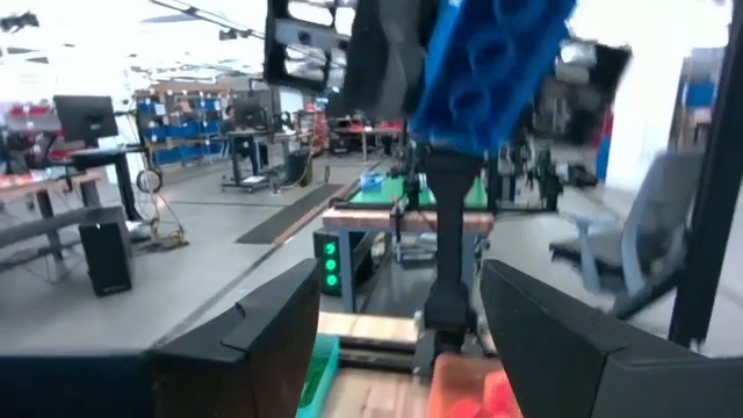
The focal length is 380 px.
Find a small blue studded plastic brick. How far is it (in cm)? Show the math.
Pixel: (493, 47)
Edge pixels: (428, 46), (537, 82)
Apparent size = sqrt((537 - 428)^2 + (82 - 46)^2) = 115 px
Physical size ≈ 3.5 cm
Depth = focal length * physical size / apparent size = 380 * 3.5 / 115 = 11.6 cm
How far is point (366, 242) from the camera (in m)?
2.51
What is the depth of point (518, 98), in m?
0.12
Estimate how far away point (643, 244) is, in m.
1.78
